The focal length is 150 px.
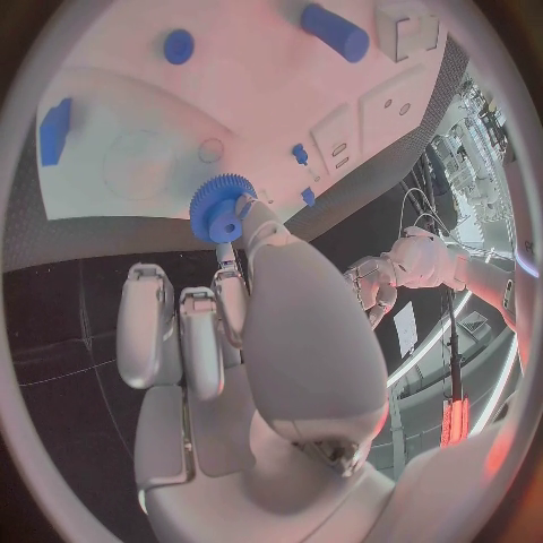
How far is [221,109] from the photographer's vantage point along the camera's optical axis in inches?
2.98

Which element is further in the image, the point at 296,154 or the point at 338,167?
the point at 338,167

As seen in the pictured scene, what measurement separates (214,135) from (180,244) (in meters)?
0.172

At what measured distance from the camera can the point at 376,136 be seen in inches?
6.39

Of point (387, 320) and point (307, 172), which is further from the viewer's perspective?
point (387, 320)

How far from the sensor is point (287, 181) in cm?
21.5

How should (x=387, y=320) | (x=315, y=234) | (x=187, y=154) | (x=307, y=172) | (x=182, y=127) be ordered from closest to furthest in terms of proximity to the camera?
1. (x=182, y=127)
2. (x=187, y=154)
3. (x=307, y=172)
4. (x=315, y=234)
5. (x=387, y=320)

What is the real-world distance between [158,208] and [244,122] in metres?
0.117

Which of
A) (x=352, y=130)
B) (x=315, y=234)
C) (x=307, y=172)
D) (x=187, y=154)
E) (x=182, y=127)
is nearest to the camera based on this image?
(x=182, y=127)

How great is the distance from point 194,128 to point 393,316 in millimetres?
1273

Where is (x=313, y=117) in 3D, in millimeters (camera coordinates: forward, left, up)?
(122, -49, 127)

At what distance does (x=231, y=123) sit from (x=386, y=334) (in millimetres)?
1247

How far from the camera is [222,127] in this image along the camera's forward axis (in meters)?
0.100

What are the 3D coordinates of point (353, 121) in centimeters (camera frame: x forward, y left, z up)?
(13.2, -10.6, 14.4)

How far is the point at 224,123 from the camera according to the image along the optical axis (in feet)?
0.286

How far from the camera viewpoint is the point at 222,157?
5.05 inches

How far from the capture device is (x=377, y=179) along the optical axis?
1.127 feet

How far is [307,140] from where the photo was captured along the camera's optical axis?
0.497ft

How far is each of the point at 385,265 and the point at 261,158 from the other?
280 mm

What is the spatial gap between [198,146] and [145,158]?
4.5 centimetres

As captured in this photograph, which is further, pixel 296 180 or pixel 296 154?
pixel 296 180

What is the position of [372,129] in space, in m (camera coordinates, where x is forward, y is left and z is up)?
(0.147, -0.149, 0.159)

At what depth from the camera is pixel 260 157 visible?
151 millimetres
